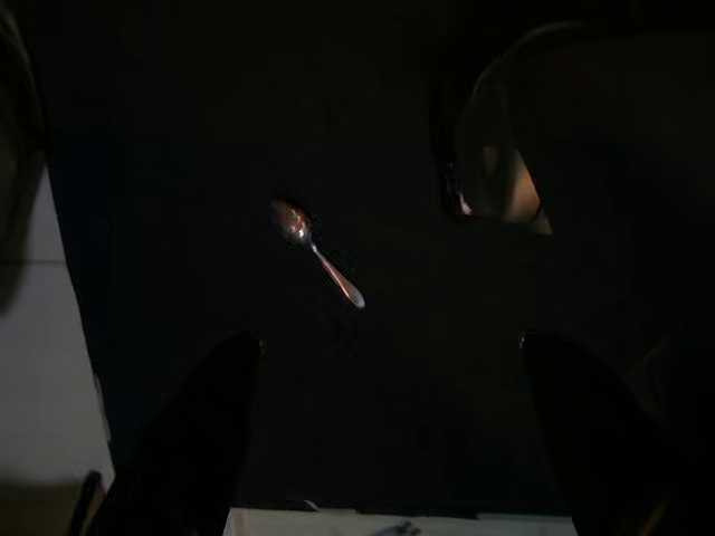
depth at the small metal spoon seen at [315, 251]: 47.1 centimetres
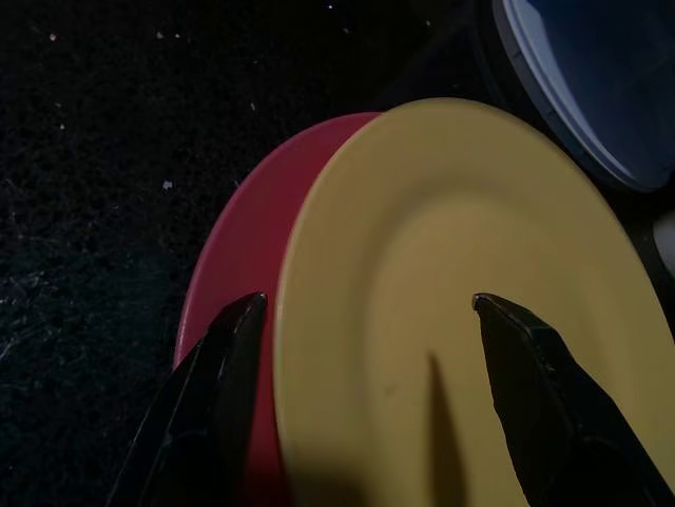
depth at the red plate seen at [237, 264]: 11.6 centimetres
